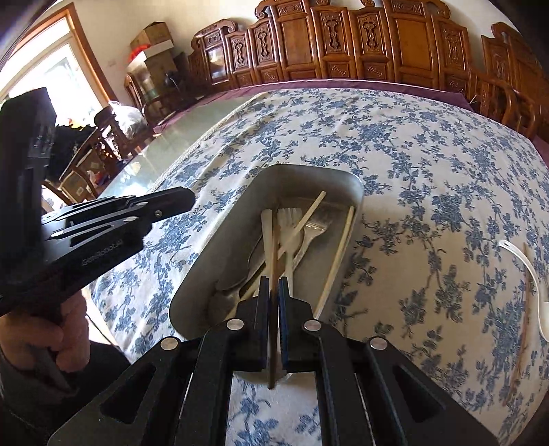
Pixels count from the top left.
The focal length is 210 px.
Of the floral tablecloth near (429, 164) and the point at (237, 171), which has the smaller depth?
The floral tablecloth near (429, 164).
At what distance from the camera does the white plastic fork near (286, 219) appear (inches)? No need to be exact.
9 in.
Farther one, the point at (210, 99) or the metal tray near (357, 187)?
The point at (210, 99).
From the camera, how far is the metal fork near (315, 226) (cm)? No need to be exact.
22 cm.
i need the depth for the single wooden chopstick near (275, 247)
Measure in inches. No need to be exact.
9 in.
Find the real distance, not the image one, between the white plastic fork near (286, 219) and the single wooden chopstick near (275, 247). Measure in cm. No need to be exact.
3 cm.
